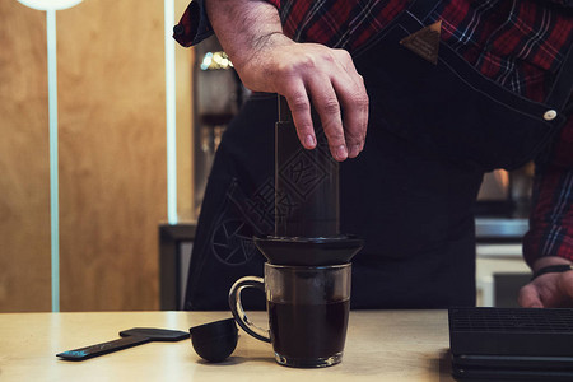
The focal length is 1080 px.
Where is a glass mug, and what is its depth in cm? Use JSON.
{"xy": [301, 312], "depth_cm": 102.1}
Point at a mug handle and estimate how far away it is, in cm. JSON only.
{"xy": [240, 307], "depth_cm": 109.3}
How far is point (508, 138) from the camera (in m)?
1.54
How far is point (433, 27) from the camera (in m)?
1.41
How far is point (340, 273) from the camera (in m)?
1.03
